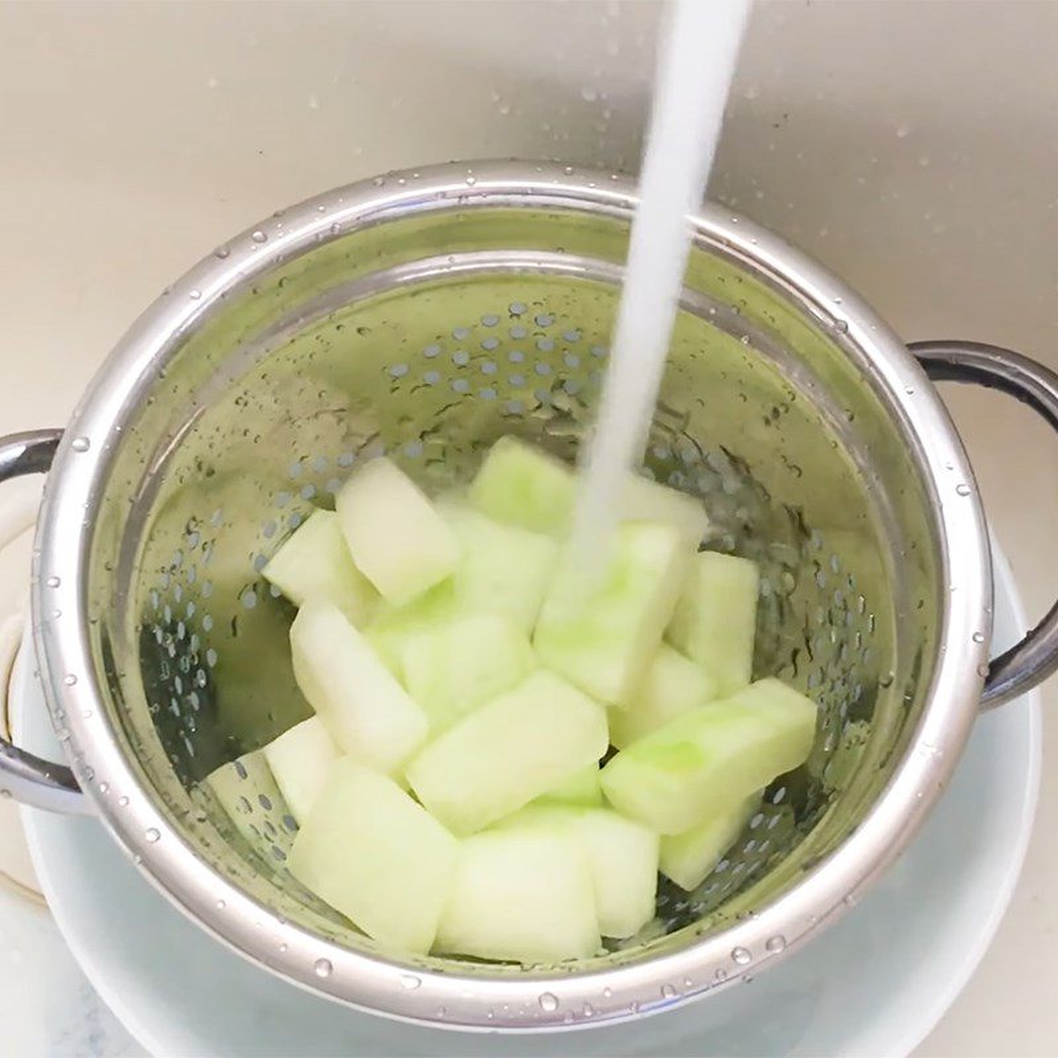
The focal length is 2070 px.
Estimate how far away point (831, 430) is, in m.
0.51
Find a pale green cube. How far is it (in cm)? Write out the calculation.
Pixel: (710, 755)
Edges: (612, 803), (813, 708)
Size in the image = sqrt((813 - 612)^2 + (803 - 708)^2) = 222 px
True size: about 5.5 cm
Depth = focal length * true size / size in the image = 2070 * 5.5 / 222 = 51.3 cm
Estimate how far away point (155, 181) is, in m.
0.63
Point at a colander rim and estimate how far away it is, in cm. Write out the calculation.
Pixel: (528, 987)
Edges: (39, 550), (971, 709)
Size in the image = sqrt((971 - 39)^2 + (709 - 550)^2) = 945 px
True size: about 20.5 cm
Depth = focal length * true size / size in the image = 2070 * 20.5 / 945 = 44.9 cm
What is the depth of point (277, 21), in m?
0.57
